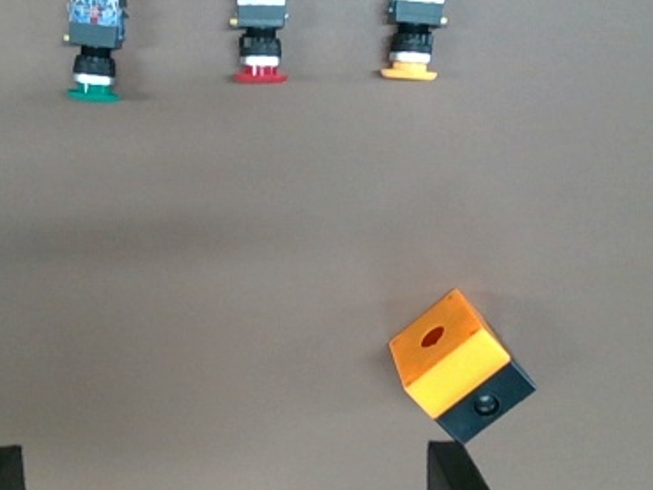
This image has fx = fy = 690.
Prompt: To move the green-capped button near (92, 46) toward the middle of the image, do I slide it left or right?
Response: Right.

Prompt: The green-capped button near (92, 46) would linger in the frame longest under a pan in which direction, right or left?
Response: Left.

